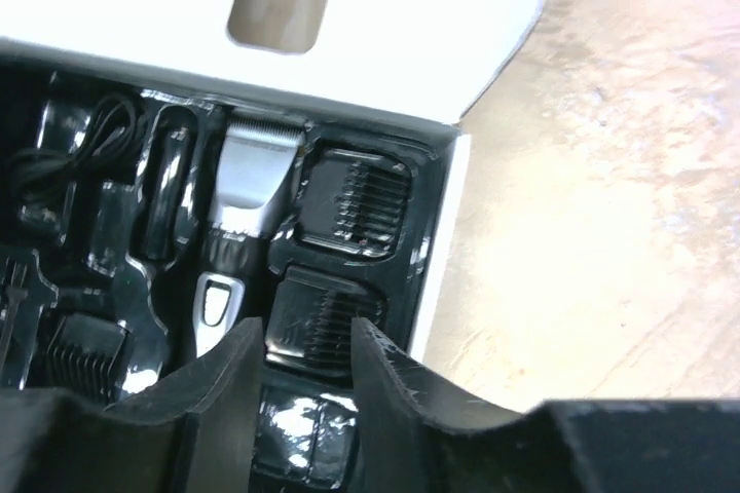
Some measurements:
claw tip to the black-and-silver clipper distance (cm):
11.9
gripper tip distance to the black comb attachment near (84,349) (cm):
15.1
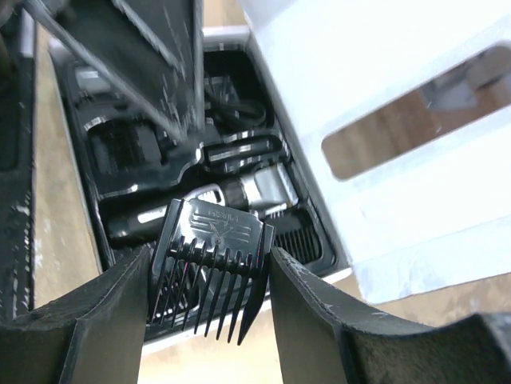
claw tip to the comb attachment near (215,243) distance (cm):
1.2
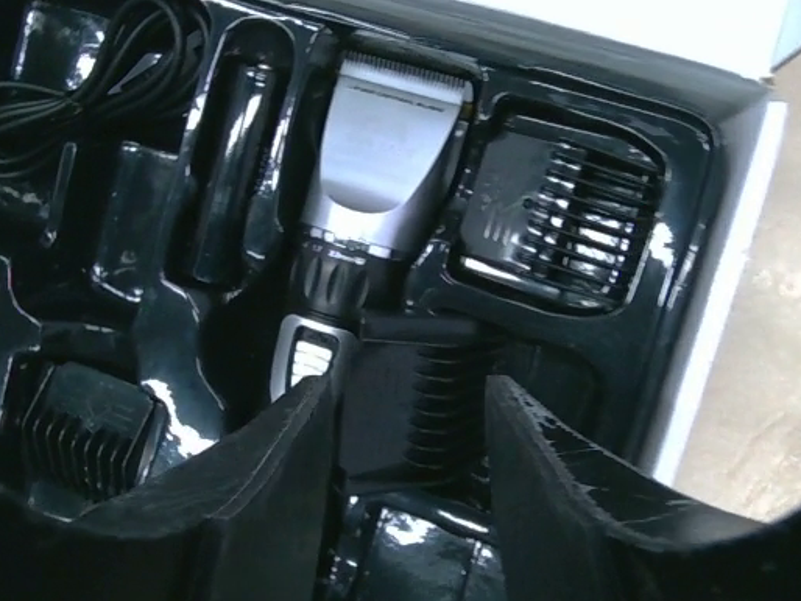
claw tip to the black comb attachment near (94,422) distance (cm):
11.7
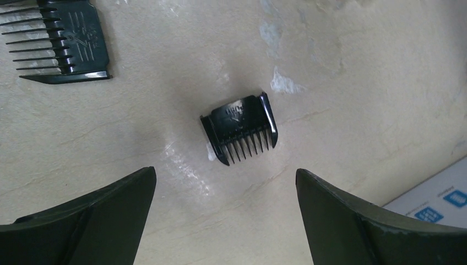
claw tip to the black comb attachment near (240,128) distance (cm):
3.7
